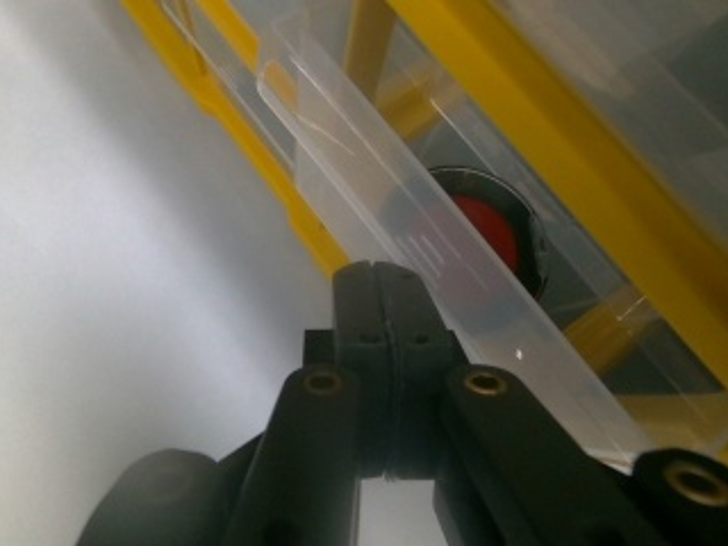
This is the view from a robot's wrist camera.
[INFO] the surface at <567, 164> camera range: 9.5 cm
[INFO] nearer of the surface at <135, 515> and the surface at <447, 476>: the surface at <135, 515>
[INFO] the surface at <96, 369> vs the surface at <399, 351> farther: the surface at <96, 369>
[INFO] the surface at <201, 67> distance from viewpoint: 28.6 cm
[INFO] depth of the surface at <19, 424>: 25.4 cm
